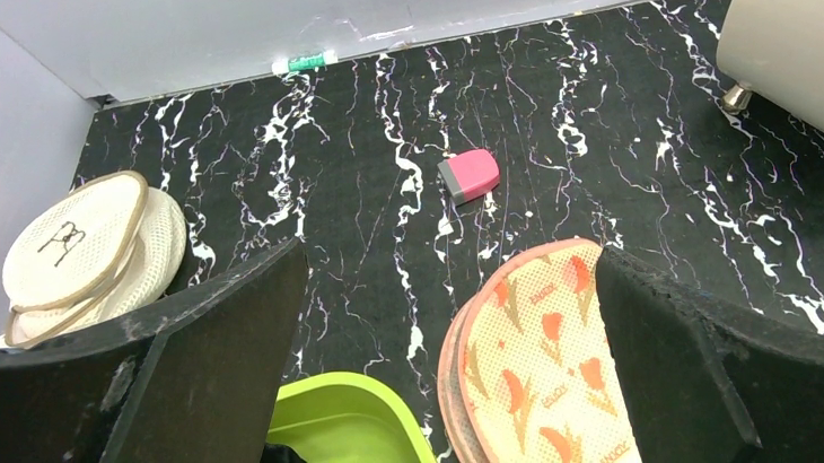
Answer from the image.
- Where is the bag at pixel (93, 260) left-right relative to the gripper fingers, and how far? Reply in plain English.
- The arm's lateral step to align the jaws with the bag at pixel (93, 260) is 32.8 centimetres to the left.
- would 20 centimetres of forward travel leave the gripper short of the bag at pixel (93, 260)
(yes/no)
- No
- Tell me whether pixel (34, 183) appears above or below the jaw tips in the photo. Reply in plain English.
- Pixel (34, 183) appears above the jaw tips in the photo.
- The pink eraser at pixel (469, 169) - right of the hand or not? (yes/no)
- Yes
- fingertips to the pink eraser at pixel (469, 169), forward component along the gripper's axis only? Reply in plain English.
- In the gripper's forward direction, the gap from the tips to the pink eraser at pixel (469, 169) measures 23.8 centimetres.
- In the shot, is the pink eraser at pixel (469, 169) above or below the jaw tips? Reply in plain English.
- In the shot, the pink eraser at pixel (469, 169) is above the jaw tips.
